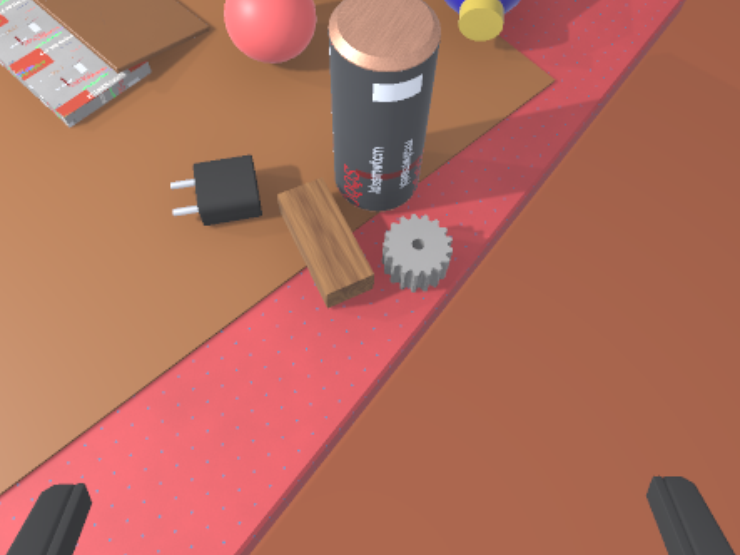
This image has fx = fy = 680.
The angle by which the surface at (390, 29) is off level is 0 degrees.
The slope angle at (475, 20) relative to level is 90 degrees.
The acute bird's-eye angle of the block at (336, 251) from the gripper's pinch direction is 64 degrees.
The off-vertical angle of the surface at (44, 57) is 90 degrees.
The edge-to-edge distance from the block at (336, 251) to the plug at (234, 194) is 1.1 cm.
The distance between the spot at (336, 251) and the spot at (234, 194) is 6.9 cm.
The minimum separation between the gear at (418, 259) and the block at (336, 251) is 1.1 cm.
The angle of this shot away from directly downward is 25 degrees.
